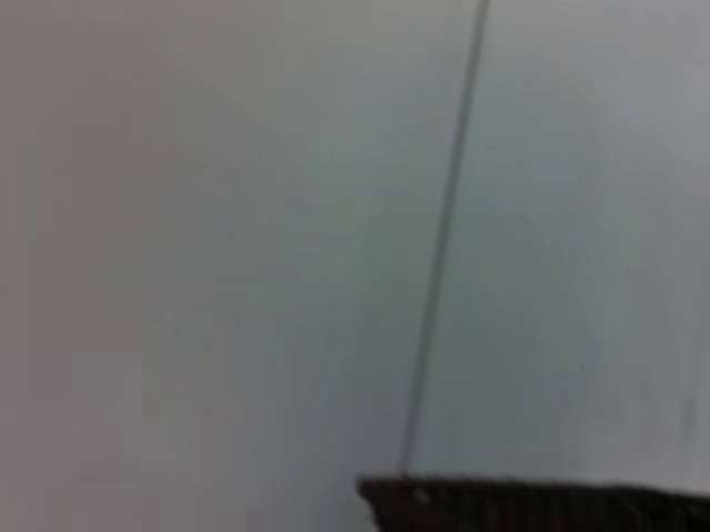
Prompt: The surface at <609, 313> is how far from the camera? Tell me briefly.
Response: 54.0cm.

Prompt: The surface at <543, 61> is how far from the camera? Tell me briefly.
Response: 48.7cm.

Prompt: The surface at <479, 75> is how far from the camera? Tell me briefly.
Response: 46.6cm.

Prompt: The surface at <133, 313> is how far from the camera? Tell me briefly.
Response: 38.0cm.

